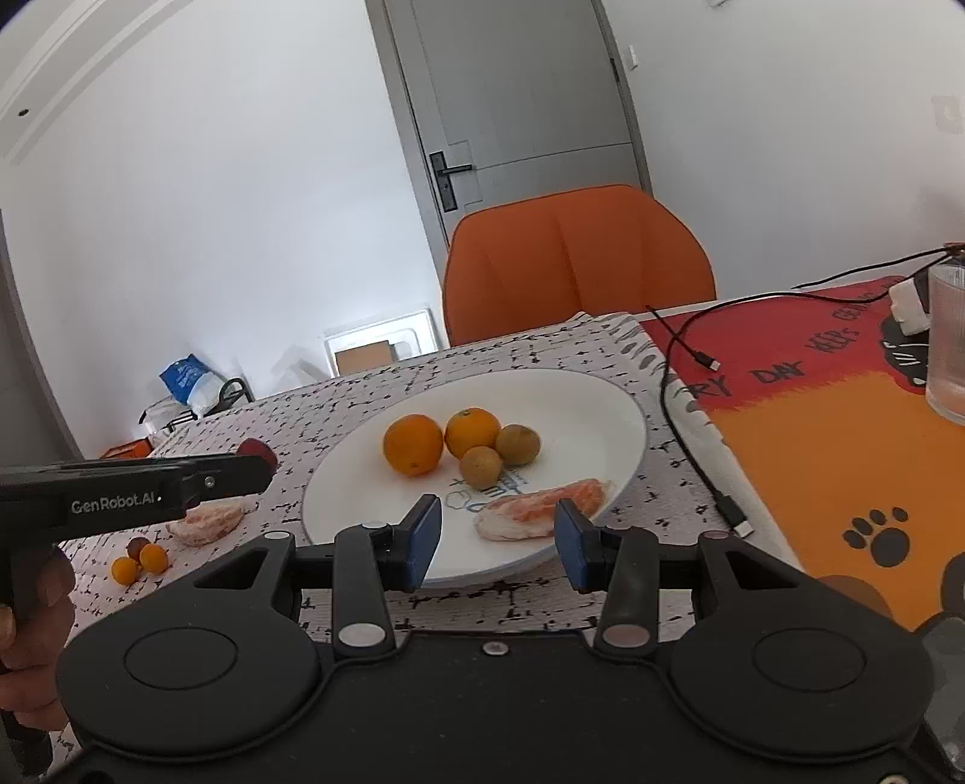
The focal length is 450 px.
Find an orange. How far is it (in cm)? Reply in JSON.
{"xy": [414, 439], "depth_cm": 27.0}
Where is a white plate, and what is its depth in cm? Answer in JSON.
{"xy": [591, 426], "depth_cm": 27.5}
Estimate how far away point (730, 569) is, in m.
0.07
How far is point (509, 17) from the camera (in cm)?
123.3
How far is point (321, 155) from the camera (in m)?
1.45
